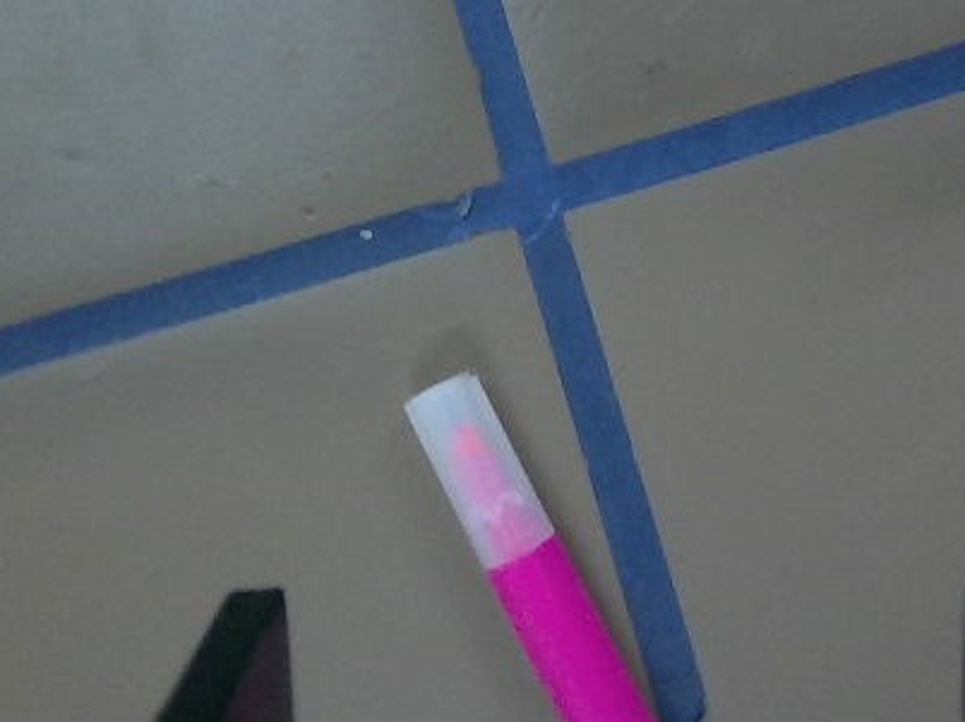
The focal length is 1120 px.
Operator: From where the fingers are now, what move reaches the pink pen located at column 567, row 641? Give all three directions. Use m.
Robot: 0.006 m left; 0.027 m down; 0.043 m forward
